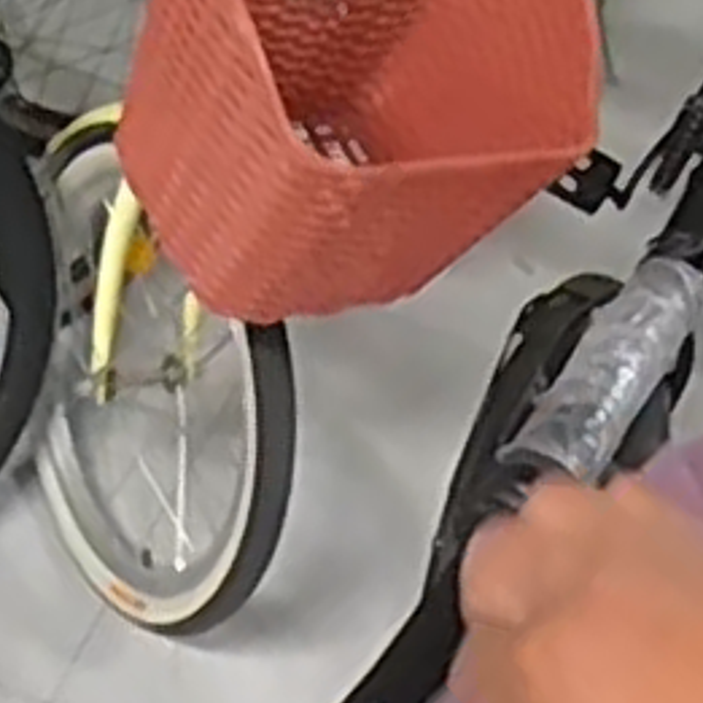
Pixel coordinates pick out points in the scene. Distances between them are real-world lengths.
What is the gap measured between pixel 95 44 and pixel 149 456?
1.655 feet

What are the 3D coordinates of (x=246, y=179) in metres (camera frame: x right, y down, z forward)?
(-0.073, -0.119, 1.056)

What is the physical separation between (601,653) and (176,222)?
77.1cm

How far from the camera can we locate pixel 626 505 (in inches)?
18.94

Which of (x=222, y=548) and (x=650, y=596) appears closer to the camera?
(x=650, y=596)

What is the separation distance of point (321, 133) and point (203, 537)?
391mm

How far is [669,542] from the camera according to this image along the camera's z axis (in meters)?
0.463

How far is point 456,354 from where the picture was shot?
1.951 meters

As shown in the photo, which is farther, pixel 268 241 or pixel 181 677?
pixel 181 677

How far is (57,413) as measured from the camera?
1601 mm

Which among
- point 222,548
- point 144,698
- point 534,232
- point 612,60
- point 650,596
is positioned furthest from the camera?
point 612,60

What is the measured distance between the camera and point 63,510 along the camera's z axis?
1.591m

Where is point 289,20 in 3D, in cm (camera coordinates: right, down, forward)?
(-5.0, -26.9, 122.9)

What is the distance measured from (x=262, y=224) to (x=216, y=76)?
11.1cm

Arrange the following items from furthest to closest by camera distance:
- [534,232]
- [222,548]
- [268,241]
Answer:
[534,232], [222,548], [268,241]

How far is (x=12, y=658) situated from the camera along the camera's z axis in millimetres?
1559

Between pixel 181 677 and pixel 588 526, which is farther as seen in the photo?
pixel 181 677

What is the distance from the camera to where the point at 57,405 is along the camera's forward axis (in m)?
1.601

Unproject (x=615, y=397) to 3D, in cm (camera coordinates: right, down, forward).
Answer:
(10.0, 1.7, 58.6)

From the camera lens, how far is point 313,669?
157.8cm

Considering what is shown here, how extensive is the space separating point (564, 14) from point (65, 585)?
2.669ft

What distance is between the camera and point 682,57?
7.122 ft

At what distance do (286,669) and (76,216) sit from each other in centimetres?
50.1
